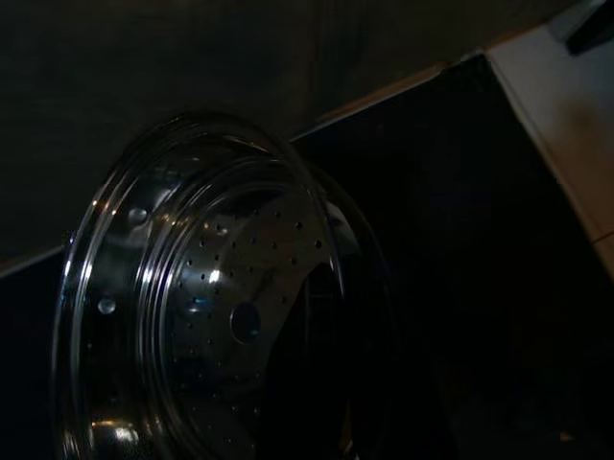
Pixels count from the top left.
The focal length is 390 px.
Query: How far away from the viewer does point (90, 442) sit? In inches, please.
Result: 6.9
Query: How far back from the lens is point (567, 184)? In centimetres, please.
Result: 63.1
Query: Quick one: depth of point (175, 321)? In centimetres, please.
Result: 19.6
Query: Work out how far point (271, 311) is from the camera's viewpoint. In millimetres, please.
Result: 167
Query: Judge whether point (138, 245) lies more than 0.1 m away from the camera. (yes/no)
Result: yes
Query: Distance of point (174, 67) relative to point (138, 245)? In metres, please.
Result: 0.227
